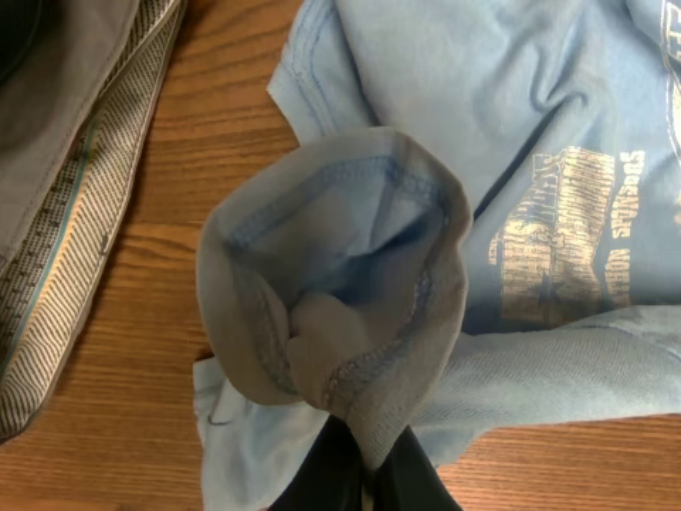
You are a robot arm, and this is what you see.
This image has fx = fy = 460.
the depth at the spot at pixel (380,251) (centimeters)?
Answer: It's roughly 14.2 centimeters from the lens.
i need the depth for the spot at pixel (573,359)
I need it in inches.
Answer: 8.6 inches.
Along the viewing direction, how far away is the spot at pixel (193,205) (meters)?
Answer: That's 0.234 meters.
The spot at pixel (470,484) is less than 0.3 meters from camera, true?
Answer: Yes.
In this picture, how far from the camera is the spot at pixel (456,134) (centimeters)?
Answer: About 21.6 centimeters from the camera.
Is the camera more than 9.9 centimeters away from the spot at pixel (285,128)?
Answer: Yes.
